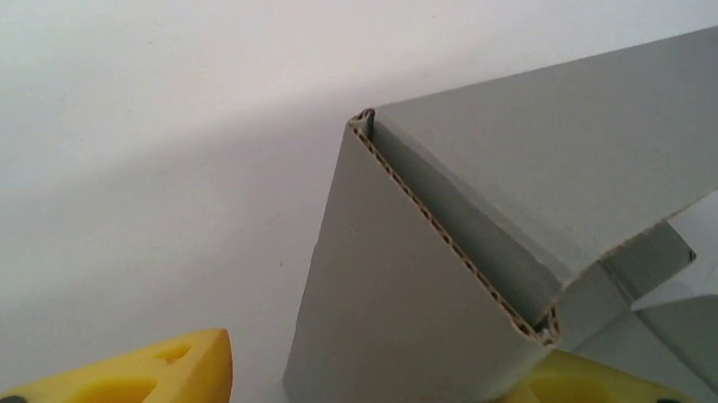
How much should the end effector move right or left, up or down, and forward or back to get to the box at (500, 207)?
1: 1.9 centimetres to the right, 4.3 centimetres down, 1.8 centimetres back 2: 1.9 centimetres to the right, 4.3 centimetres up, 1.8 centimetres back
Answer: 2
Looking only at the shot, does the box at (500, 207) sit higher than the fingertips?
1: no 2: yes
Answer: 2
